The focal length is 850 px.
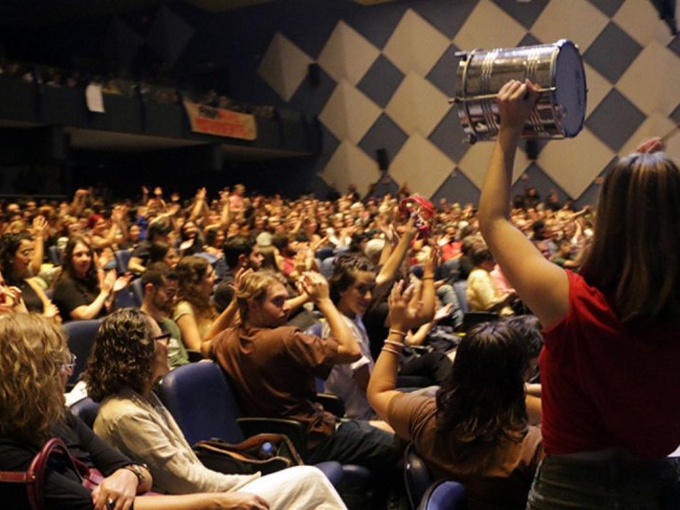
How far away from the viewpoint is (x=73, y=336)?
347 cm

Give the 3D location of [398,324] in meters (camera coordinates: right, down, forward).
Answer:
(0.13, 0.16, 1.90)

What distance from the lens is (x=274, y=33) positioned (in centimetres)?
1795

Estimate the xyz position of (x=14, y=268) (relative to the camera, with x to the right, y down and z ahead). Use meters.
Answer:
(-1.62, 0.07, 4.26)

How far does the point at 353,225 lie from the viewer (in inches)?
404

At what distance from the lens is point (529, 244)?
1251 millimetres

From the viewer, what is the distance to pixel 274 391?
9.83ft

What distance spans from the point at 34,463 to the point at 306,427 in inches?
52.9

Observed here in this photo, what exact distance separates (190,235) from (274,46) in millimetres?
11410

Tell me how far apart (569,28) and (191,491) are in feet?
46.8

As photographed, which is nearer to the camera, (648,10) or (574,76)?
(574,76)

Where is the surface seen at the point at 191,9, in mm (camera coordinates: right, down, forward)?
(-3200, -5306, 18348)

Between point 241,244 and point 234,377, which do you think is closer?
point 234,377

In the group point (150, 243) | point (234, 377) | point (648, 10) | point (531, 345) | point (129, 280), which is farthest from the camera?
point (648, 10)

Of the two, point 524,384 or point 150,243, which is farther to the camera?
point 150,243

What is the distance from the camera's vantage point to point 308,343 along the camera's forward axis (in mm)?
2960

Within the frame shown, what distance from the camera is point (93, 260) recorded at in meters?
4.38

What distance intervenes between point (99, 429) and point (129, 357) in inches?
8.0

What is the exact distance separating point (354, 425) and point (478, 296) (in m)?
2.49

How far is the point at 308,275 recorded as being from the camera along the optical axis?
296 cm

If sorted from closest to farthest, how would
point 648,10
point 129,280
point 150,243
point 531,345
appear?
point 531,345
point 129,280
point 150,243
point 648,10

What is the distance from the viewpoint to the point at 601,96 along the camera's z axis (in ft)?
48.7

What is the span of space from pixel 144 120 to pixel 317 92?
4.59 meters
